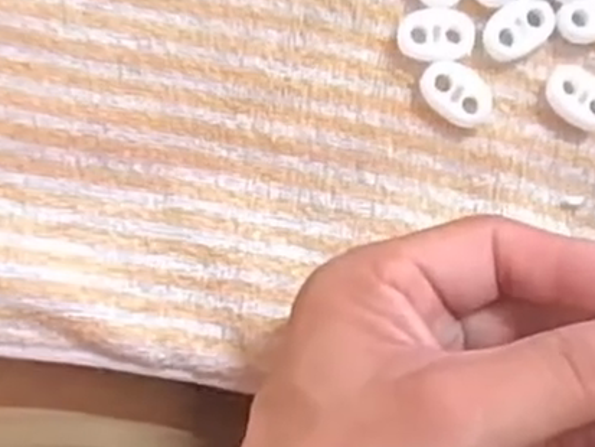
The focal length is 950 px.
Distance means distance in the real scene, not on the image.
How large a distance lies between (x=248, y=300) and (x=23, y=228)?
2.60 inches

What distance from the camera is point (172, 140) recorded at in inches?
10.94

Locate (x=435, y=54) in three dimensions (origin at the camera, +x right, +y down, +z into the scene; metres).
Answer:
(0.040, -0.049, 0.273)

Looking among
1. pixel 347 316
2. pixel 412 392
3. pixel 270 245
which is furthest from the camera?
pixel 270 245

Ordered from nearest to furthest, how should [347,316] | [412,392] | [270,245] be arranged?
[412,392], [347,316], [270,245]

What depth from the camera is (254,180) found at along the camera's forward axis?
0.278m

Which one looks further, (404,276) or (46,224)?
(46,224)

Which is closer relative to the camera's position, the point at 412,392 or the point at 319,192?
the point at 412,392

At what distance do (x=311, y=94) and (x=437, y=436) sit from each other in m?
0.120

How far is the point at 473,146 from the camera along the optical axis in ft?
0.912

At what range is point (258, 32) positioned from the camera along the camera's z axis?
277mm

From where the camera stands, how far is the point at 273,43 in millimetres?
277

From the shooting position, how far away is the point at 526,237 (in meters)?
0.232

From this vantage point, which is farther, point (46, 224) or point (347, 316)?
point (46, 224)

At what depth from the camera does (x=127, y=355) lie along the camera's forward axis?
0.908ft

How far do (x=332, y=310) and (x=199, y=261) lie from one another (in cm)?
6.5

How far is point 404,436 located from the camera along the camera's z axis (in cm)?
19.3

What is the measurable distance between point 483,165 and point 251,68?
74 mm

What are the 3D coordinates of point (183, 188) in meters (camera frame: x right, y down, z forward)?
(-0.032, -0.010, 0.278)

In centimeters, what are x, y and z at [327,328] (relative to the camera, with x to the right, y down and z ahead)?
(0.7, 2.4, 22.1)

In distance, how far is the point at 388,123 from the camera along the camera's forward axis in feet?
0.913

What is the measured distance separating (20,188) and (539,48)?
0.155m

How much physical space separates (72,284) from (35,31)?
0.073 metres
